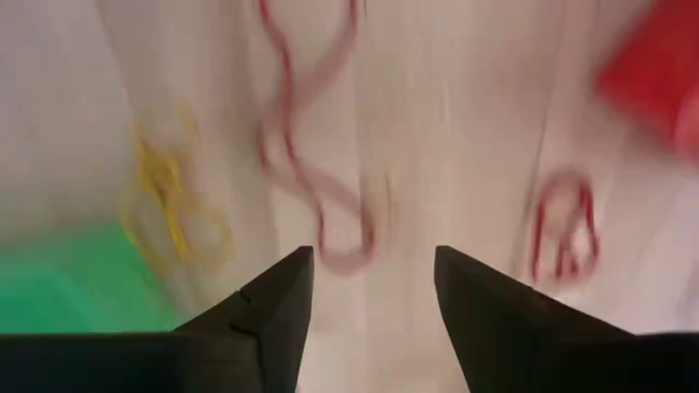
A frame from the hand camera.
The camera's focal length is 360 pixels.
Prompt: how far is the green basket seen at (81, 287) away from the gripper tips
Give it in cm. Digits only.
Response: 15.5

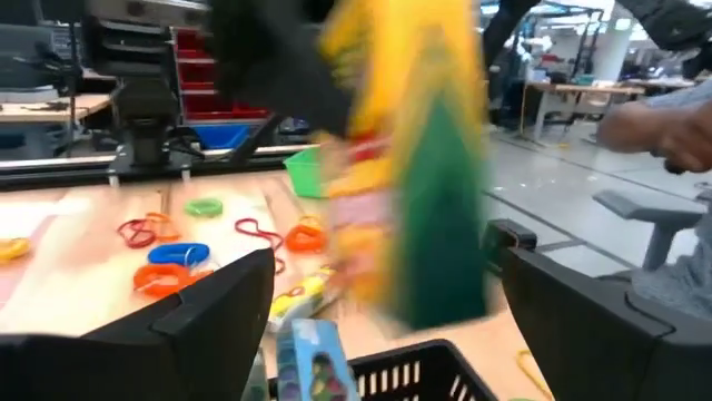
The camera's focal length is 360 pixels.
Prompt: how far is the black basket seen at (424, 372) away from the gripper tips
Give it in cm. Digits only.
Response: 13.6

